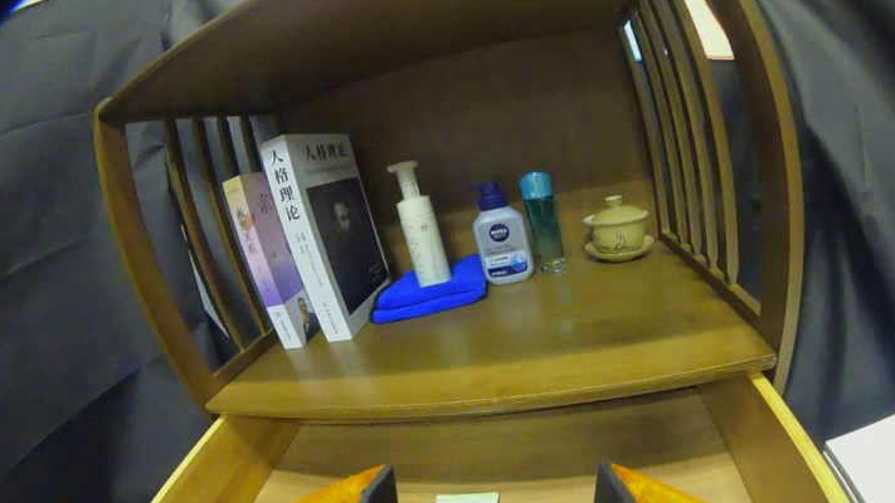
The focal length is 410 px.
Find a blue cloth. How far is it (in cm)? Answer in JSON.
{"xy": [409, 301], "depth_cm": 46.1}
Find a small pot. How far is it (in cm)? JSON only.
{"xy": [617, 225], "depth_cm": 45.5}
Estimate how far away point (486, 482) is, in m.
0.34
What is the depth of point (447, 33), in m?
0.39
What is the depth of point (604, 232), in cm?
46.7
